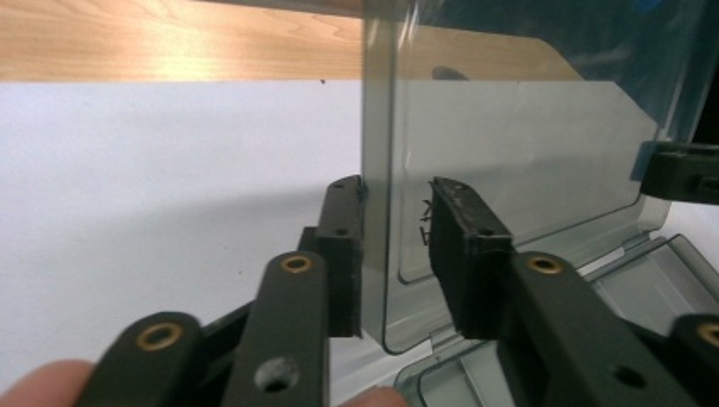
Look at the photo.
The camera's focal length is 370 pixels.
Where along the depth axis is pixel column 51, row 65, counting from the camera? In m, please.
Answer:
0.176
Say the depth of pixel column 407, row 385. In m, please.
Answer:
0.135
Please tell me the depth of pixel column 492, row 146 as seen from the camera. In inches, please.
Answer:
6.4
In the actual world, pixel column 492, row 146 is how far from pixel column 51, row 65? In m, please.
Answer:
0.211
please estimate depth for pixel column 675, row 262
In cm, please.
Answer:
19.5
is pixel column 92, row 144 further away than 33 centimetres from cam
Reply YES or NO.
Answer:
NO.
